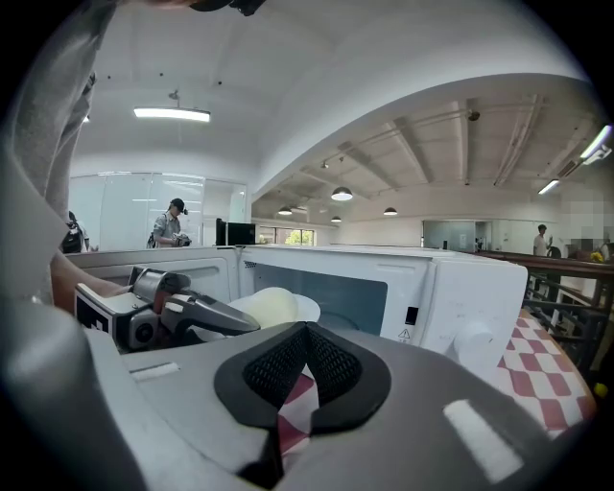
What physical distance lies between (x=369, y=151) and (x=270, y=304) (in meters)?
4.114

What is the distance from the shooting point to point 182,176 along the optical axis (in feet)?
7.548

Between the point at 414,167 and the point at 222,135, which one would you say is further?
the point at 414,167

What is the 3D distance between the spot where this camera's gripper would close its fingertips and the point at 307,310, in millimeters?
113

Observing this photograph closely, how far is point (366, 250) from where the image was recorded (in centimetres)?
17.0

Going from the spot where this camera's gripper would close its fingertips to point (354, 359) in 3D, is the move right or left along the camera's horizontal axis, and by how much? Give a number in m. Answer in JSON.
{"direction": "right", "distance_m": 0.030}

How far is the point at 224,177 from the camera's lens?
279.1 centimetres

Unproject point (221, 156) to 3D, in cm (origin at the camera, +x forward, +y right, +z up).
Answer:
(263.5, -188.7, 200.1)

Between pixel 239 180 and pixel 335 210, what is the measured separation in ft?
11.262

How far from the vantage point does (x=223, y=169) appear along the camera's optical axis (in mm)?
2738

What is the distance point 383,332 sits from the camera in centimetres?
15.9

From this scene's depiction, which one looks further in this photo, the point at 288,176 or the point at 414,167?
the point at 414,167

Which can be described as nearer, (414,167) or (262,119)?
(262,119)

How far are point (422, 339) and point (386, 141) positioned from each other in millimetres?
3907

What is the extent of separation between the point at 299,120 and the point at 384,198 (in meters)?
4.135

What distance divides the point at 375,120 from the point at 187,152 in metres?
3.456

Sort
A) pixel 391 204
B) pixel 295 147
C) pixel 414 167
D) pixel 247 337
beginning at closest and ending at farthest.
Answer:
pixel 247 337 < pixel 295 147 < pixel 414 167 < pixel 391 204

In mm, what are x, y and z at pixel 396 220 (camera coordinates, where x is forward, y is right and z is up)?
(4392, 3039, 911)

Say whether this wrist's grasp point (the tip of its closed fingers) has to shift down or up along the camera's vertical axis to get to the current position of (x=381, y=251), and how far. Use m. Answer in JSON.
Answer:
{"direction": "up", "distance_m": 0.048}

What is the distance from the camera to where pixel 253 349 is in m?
0.063

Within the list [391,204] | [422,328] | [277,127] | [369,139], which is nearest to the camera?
[422,328]

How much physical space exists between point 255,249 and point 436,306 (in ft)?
0.961

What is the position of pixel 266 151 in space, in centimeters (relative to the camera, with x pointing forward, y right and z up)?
(264.7, -83.9, 200.5)

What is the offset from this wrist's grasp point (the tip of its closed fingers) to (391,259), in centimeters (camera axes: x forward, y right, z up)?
(4.5, 10.5, 3.9)

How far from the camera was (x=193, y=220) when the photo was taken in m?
2.616

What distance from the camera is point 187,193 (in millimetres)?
2438

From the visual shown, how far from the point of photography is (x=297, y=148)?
1.803 meters
